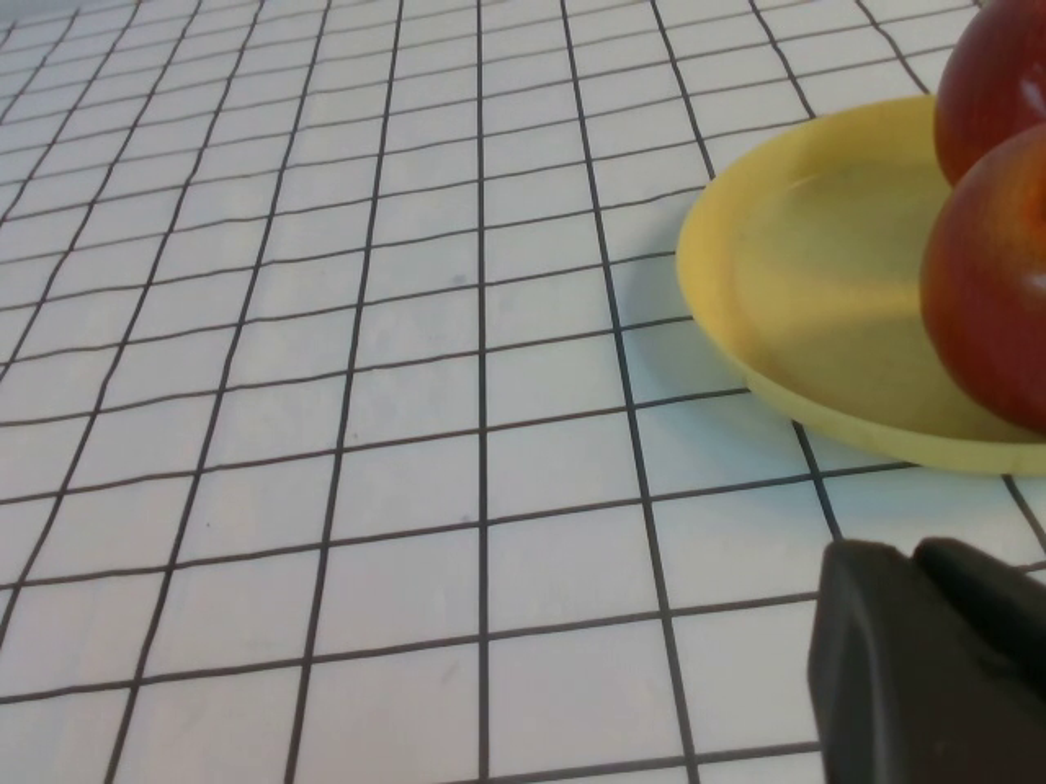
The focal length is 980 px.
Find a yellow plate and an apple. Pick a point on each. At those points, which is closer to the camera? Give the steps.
Yellow plate: at (801, 245), depth ~ 35.6 cm
Apple: at (986, 252), depth ~ 25.0 cm
Comparison: 25.0 < 35.6
Closer: apple
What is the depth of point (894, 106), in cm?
37.2
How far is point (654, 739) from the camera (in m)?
0.238
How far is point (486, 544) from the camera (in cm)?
29.1
